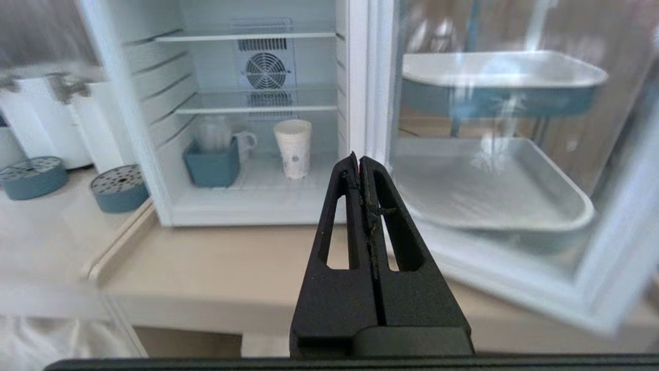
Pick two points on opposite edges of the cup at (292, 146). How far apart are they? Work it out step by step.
Actual size ~ 11.7 cm
Edges: (292, 119), (292, 179)
Size in the image = 179 - 119 = 60 px
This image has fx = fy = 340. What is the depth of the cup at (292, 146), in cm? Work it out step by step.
Distance from the camera = focal length * actual size / size in the image = 340 * 11.7 / 60 = 66.3 cm
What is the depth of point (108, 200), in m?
0.680
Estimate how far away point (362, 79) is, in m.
0.425
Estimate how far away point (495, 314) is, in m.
0.469
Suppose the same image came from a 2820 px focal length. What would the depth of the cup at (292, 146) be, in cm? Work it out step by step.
Distance from the camera = focal length * actual size / size in the image = 2820 * 11.7 / 60 = 549.9 cm
